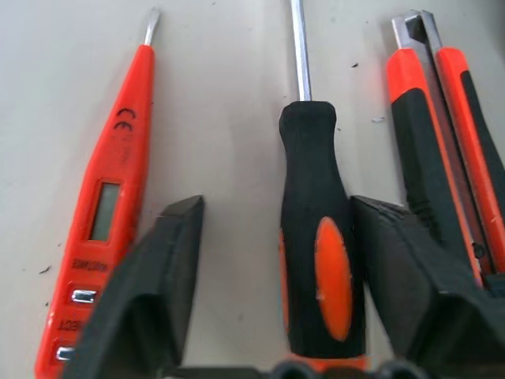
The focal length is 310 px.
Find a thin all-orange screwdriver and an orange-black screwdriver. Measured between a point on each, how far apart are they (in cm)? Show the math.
Thin all-orange screwdriver: at (100, 216), depth: about 8.8 cm
Orange-black screwdriver: at (316, 260), depth: about 8.4 cm
Difference across the image: about 6.1 cm
Depth difference = 8.8 - 8.4 = 0.4 cm
Total distance = sqrt(difference across the image^2 + depth difference^2) = sqrt(6.1^2 + 0.4^2) = 6.1 cm
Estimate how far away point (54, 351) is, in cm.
7.8
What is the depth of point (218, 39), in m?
0.116
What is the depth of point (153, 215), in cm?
10.0
